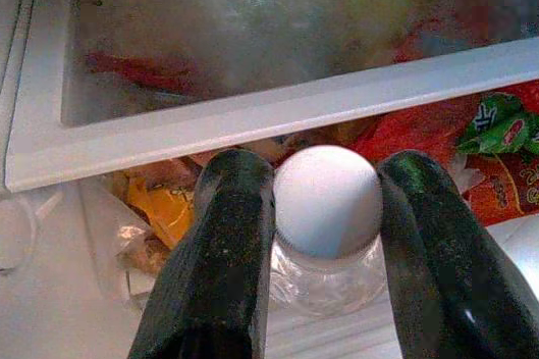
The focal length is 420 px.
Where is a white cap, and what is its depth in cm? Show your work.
Position in the image: (327, 188)
Edge pixels: (328, 146), (328, 259)
Size in the image = 259 - 146 = 113 px
True size ~ 2.6 cm
Depth = focal length * true size / size in the image = 420 * 2.6 / 113 = 9.7 cm
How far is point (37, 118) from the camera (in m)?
0.25
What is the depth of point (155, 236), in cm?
39.0
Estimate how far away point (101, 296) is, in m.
0.35
